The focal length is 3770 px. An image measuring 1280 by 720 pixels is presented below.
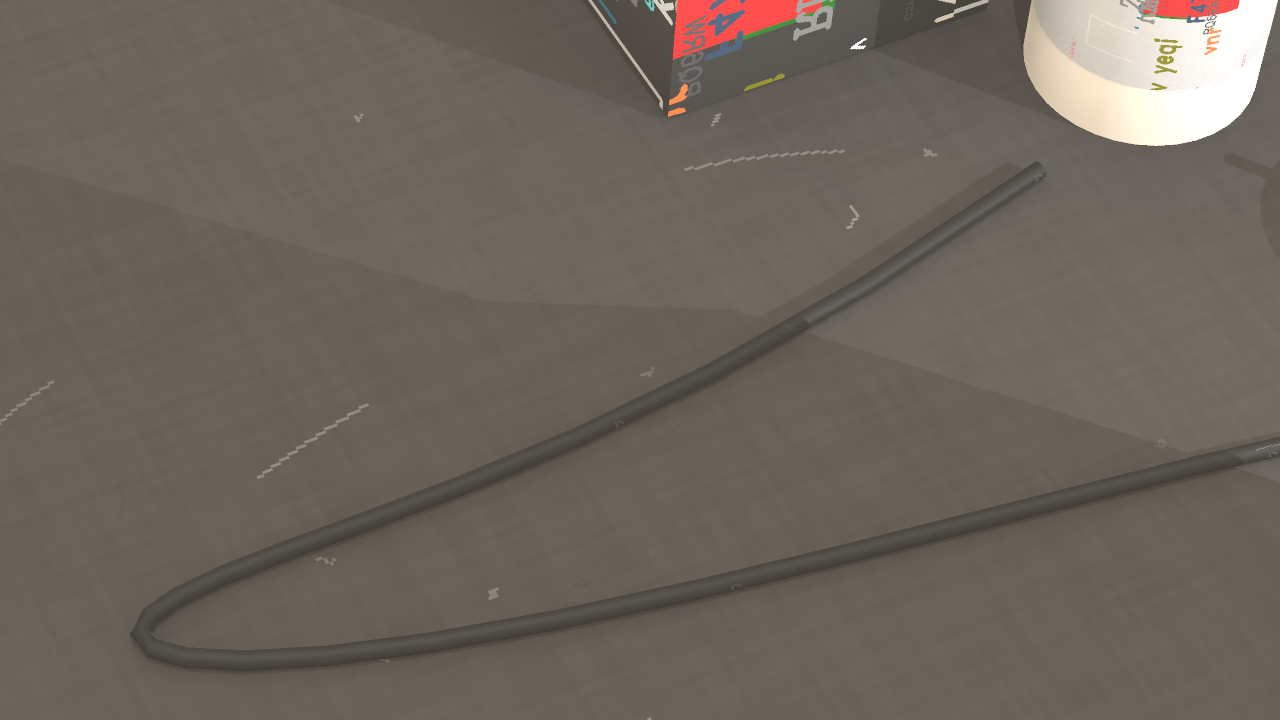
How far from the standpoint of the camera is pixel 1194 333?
2.251 feet

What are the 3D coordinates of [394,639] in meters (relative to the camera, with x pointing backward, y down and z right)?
(-0.628, 0.047, -0.041)

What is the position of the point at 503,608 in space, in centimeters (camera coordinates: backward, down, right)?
(-63.8, 4.2, -2.3)

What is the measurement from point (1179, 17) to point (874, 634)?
13.4 centimetres

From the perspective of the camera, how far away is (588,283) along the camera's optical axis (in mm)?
686

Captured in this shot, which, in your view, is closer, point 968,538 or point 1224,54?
point 968,538

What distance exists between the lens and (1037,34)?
71.7 centimetres

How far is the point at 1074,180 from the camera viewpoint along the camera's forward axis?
2.327 ft

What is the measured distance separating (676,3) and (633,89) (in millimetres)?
32

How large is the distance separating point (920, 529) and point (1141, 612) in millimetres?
40

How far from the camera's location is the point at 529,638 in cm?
63.4

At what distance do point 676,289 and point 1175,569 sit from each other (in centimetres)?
10.5

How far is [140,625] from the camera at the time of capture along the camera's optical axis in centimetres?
62.8

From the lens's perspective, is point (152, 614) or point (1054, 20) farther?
point (1054, 20)

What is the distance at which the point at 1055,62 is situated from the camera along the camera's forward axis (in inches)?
28.08

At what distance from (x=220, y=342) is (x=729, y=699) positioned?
11.7cm

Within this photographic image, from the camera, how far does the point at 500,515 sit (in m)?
0.651

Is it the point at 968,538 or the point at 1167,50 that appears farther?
the point at 1167,50

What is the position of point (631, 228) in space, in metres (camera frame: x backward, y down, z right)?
(-0.696, -0.024, -0.002)

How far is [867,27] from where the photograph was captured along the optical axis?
2.371ft

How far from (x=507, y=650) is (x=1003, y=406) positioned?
10.4cm
